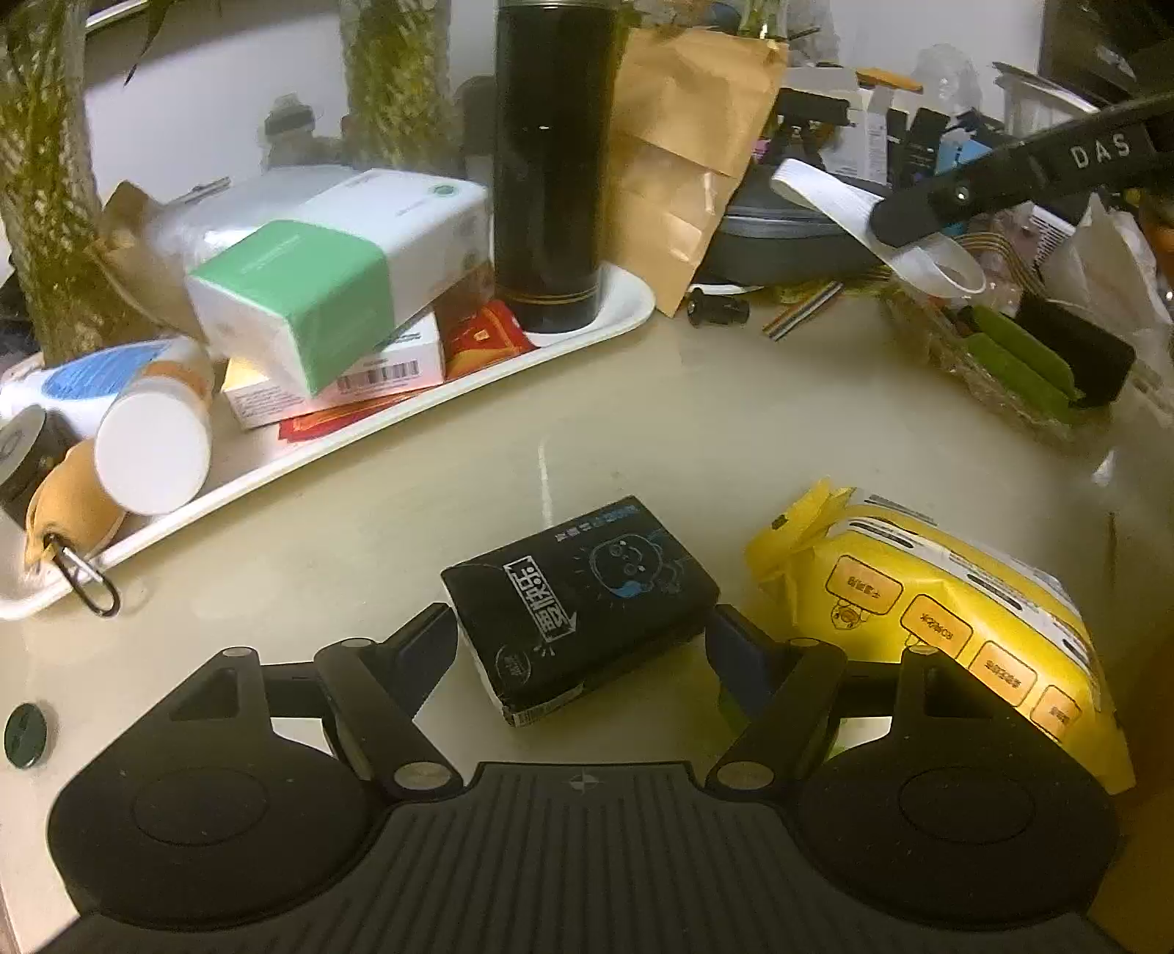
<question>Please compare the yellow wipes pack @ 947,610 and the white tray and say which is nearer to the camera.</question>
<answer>The yellow wipes pack</answer>
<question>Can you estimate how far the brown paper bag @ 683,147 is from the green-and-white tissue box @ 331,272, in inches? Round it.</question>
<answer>9 inches</answer>
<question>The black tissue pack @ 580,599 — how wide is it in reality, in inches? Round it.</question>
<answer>2 inches</answer>
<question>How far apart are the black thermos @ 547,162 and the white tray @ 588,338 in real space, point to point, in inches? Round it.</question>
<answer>4 inches</answer>
